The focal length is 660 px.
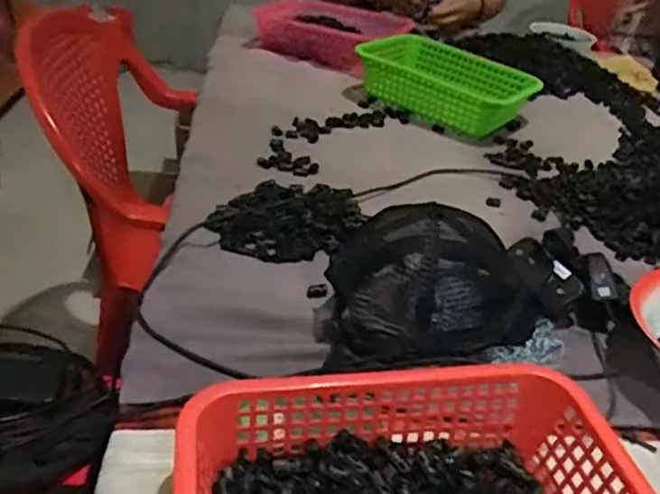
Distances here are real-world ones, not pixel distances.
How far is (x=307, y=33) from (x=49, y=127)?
0.584m

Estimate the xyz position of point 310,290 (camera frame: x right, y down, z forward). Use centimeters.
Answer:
(-2.1, 4.5, 68.7)

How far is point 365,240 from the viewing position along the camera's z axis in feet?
2.059

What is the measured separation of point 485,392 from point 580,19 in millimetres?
1923

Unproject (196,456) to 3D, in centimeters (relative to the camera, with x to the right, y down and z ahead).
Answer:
(-8.5, 13.3, 42.0)

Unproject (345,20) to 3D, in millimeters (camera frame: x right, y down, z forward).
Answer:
(34, -498, 1450)

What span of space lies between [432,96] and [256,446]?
0.761 metres

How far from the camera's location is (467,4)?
160.7cm

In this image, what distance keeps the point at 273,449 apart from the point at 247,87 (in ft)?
2.331

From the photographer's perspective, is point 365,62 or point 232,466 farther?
point 365,62

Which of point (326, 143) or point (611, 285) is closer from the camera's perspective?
point (611, 285)

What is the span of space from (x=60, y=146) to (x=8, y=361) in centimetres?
27.8

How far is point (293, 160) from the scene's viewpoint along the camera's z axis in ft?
3.067

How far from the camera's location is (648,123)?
3.997ft

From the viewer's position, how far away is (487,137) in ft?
3.583

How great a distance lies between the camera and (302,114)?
3.432 feet

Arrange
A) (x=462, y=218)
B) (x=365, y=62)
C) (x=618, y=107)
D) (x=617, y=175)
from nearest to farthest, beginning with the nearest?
(x=462, y=218) → (x=617, y=175) → (x=365, y=62) → (x=618, y=107)

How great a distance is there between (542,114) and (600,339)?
0.658 metres

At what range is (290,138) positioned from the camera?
3.253 feet

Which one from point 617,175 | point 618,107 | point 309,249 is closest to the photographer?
point 309,249

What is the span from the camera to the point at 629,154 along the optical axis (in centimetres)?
109.8

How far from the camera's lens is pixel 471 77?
1.194 metres

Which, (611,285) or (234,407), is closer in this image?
(234,407)
